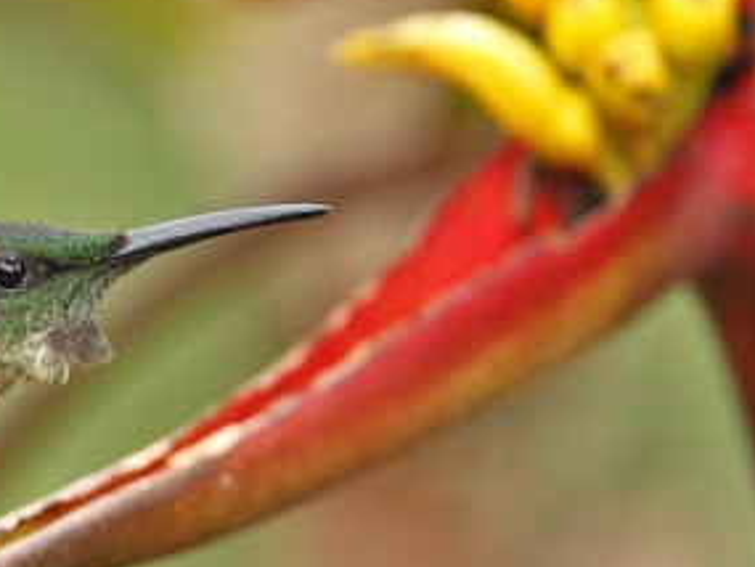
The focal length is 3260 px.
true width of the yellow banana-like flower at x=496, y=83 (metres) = 0.008
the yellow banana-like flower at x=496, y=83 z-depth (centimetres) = 31.7
